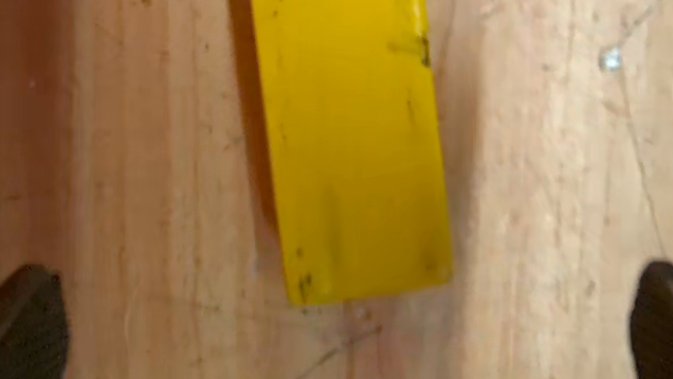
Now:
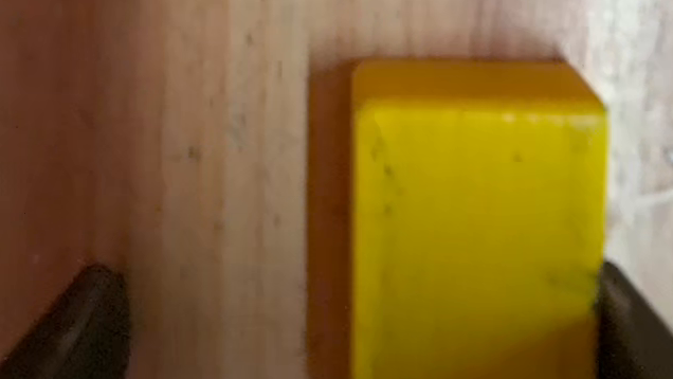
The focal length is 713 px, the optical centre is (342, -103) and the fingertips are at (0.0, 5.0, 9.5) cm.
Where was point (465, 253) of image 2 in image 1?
[330, 36]
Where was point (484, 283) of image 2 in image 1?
[346, 56]
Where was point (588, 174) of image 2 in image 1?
out of view
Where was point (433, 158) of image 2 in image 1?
out of view
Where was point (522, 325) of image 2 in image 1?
[378, 82]
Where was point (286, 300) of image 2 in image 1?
[216, 107]
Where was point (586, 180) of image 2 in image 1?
out of view
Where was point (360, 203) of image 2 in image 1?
[256, 12]
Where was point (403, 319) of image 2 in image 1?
[295, 89]
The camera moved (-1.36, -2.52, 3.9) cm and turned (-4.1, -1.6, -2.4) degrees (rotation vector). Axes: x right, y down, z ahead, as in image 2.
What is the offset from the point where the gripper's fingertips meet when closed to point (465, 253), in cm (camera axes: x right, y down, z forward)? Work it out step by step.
Same point in image 1: (330, 36)
Lens distortion: small
Corrected for the turn = (330, 36) rotated by (4.1, 1.6, 2.4) degrees = (345, -17)
Shift in y = -17 - 253 = -270 px
Pixels from centre = -17 - (-103) = 86 px
Depth = (focal length * move down - pixels from centre * move ahead) / shift = (713 * (-2.52) - 86 * 3.9) / (-270) = (-1796.76 - 335.4) / (-270) = -2132.16 / (-270) = 7.9 cm
Right of the camera ≈ 1.4 cm
Down from the camera ≈ 3.7 cm
From the fingertips = (right, down, depth) - fingertips = (1.4, 3.7, 7.9) - (0.0, 5.0, 9.5) = (1.4, -1.3, -1.6) cm
Is that point where the fingertips would close? no
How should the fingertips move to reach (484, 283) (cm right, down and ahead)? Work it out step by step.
Same point in image 1: (346, 56)
Lens distortion: small
Corrected for the turn = (346, 56) rotated by (4.1, 1.6, 2.4) degrees = (360, 4)
Shift in y = 4 - 283 = -279 px
Pixels from centre = 4 - (-103) = 107 px
Depth = (focal length * move down - pixels from centre * move ahead) / shift = (713 * (-2.52) - 107 * 3.9) / (-279) = (-1796.76 - 417.3) / (-279) = -2214.06 / (-279) = 7.9 cm
Right of the camera ≈ 1.6 cm
Down from the camera ≈ 4.0 cm
From the fingertips = (right, down, depth) - fingertips = (1.6, 4.0, 7.9) - (0.0, 5.0, 9.5) = (1.6, -1.0, -1.6) cm
Is that point where the fingertips would close? maybe
